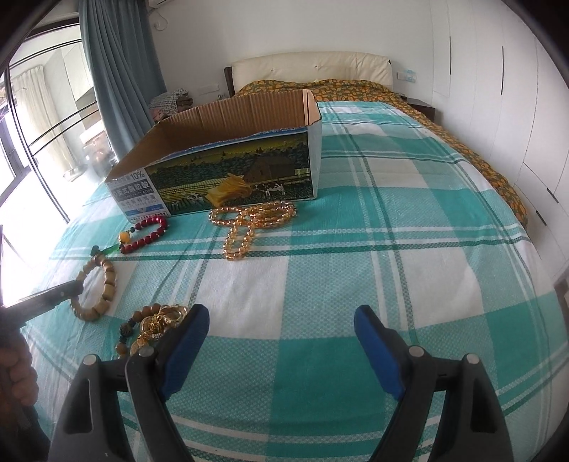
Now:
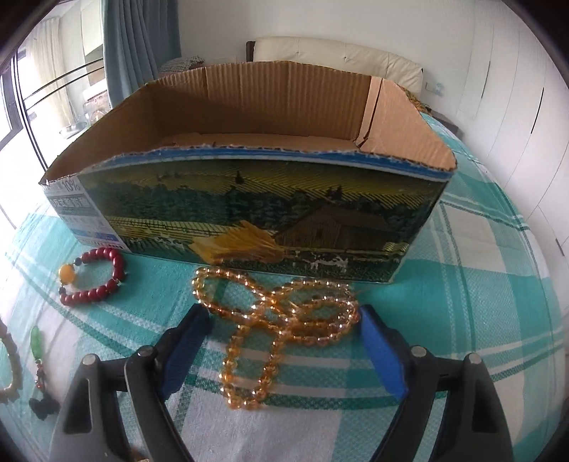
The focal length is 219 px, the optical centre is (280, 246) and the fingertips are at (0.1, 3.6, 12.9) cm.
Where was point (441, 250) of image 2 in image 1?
[357, 180]
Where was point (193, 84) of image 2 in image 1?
[191, 119]
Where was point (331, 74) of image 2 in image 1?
[277, 95]
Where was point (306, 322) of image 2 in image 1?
[265, 218]
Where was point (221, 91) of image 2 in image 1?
[211, 120]
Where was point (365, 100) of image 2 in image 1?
[302, 106]
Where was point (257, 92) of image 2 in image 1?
[234, 116]
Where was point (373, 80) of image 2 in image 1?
[304, 91]
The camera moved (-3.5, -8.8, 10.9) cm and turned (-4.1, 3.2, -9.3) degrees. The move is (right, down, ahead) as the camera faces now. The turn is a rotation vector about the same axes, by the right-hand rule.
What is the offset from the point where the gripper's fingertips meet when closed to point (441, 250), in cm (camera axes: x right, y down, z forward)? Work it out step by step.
Match in image 1: (357, 180)
Lens distortion: too large to triangulate
Depth: about 14.3 cm
Right of the camera: about 13.1 cm
Down from the camera: about 0.4 cm
Offset = (right, down, depth) - fingertips = (13.1, 0.4, 14.3) - (0.1, 3.6, 12.9) = (13.0, -3.2, 1.4) cm
Would closing now pinch that exact spot? no
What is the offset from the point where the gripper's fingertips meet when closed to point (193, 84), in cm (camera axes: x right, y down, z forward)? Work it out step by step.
Match in image 1: (191, 119)
Lens distortion: too large to triangulate
Depth: about 19.6 cm
Right of the camera: about -10.5 cm
Down from the camera: about -19.6 cm
Offset = (right, down, depth) - fingertips = (-10.5, -19.6, 19.6) - (0.1, 3.6, 12.9) = (-10.6, -23.2, 6.7) cm
Would closing now pinch that exact spot? no
